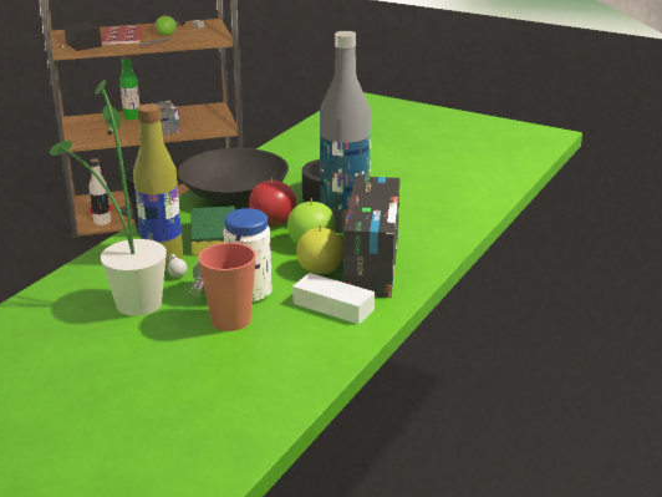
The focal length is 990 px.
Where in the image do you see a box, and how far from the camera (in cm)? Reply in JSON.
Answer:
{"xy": [372, 234], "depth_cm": 130.3}

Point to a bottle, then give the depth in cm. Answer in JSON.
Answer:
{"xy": [157, 186], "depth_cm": 136.8}

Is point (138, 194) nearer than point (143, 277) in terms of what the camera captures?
No

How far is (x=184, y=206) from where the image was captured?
1.60m

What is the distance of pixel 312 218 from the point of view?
1.43 meters

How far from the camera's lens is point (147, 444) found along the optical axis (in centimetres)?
107.7

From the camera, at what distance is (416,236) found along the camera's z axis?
4.949 ft

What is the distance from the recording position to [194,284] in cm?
132.8

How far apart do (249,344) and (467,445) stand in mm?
1287

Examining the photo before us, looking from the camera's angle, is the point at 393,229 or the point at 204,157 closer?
the point at 393,229

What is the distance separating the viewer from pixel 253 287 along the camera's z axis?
4.163 ft

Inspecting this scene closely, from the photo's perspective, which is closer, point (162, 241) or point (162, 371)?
point (162, 371)

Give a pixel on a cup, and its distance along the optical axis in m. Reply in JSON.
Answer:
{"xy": [228, 284], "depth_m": 1.233}

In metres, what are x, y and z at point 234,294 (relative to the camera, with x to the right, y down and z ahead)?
(-0.122, 0.058, 1.243)

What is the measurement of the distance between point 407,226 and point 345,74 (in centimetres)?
26.5

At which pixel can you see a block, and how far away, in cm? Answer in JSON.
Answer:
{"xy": [334, 298], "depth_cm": 129.3}

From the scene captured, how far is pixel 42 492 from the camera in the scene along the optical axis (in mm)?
1009

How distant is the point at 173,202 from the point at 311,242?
20.5cm

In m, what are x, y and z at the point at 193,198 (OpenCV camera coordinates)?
(-0.227, -0.082, 1.629)

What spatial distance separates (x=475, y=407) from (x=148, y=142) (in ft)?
4.75

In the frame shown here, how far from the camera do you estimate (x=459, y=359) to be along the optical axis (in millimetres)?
2728
